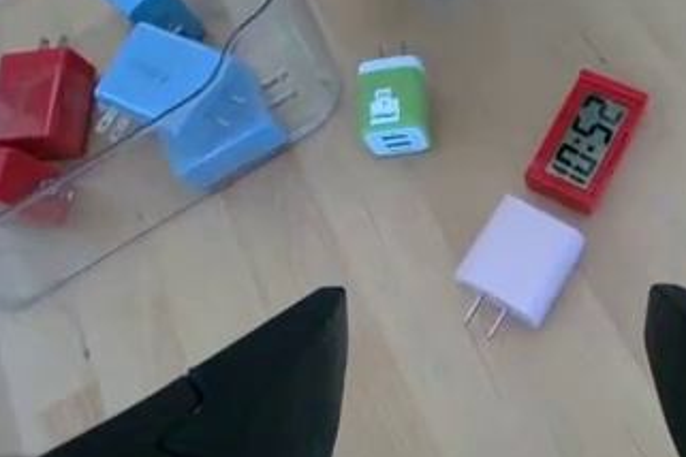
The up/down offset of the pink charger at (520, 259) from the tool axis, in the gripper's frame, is 7.4 cm down.
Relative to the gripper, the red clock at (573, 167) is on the right.
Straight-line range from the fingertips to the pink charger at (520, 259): 19.3 cm.
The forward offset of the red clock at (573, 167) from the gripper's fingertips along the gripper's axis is 21.2 cm.
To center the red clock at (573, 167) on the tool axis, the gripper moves 5.1 cm right and 4.4 cm down.
